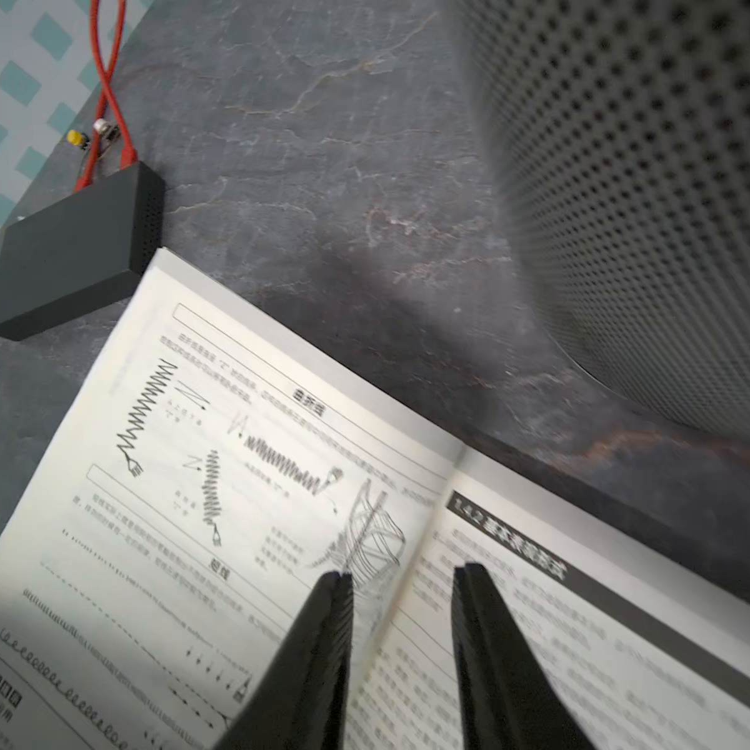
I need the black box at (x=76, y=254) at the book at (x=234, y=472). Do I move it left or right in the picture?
right
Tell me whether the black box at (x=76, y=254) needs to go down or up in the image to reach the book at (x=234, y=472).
down
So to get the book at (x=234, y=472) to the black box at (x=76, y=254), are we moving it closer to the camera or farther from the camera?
farther
